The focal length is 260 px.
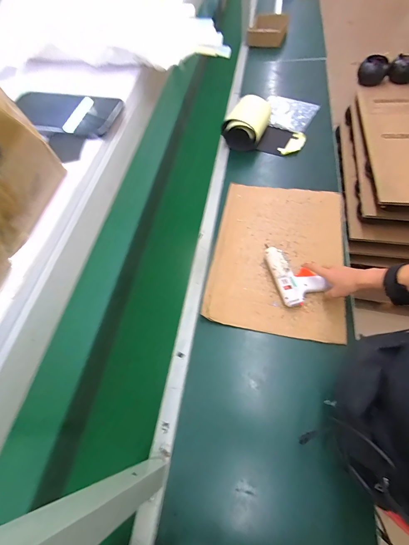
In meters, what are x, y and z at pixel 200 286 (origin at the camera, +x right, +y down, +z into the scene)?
(-0.013, 0.039, 0.754)

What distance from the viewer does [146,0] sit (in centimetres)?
39.0

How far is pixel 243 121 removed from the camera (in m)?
0.943

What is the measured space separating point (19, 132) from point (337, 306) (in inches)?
27.66

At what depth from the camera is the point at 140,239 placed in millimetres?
1210

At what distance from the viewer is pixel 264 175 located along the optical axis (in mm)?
931

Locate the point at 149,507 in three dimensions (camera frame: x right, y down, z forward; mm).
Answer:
(-109, 466, 519)

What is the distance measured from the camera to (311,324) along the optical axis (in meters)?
0.659

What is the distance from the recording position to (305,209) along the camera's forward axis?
2.746 ft

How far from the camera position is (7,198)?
7.43 inches

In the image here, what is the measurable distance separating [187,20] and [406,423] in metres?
0.631

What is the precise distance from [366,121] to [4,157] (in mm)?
1394

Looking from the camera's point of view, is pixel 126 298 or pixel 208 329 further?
pixel 126 298

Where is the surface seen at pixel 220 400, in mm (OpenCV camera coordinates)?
(41, 329, 673)

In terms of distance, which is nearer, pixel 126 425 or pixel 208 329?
pixel 126 425

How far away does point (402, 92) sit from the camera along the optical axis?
1214 millimetres

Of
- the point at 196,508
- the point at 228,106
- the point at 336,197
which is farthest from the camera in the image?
the point at 228,106

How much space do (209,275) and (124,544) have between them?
1.870 ft

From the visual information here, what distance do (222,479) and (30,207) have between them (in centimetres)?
66.6

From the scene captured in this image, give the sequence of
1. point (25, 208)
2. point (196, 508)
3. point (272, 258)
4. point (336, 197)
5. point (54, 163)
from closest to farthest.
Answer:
1. point (25, 208)
2. point (54, 163)
3. point (196, 508)
4. point (272, 258)
5. point (336, 197)

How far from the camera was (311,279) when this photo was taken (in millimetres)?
685

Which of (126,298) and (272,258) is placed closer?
(272,258)

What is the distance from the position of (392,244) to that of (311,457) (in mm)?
929
